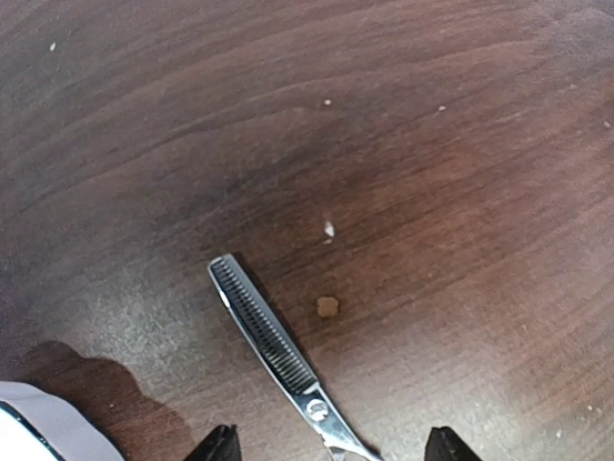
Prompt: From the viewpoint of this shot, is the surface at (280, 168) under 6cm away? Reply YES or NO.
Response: NO

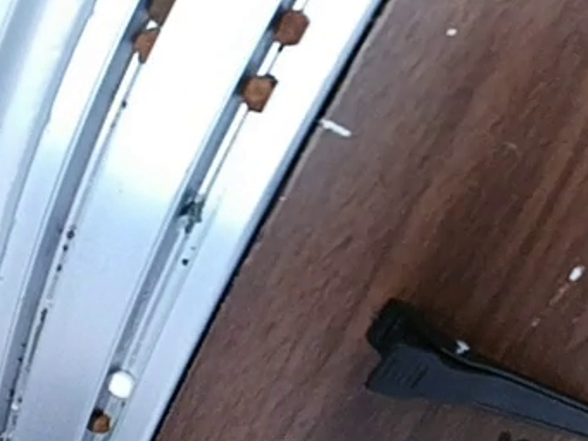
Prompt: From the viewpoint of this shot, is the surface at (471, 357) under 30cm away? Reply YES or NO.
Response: YES

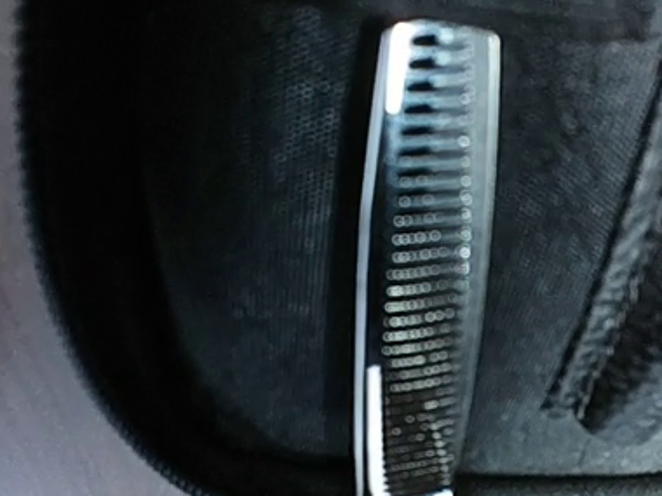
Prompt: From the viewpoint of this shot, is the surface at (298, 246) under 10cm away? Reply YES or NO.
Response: YES

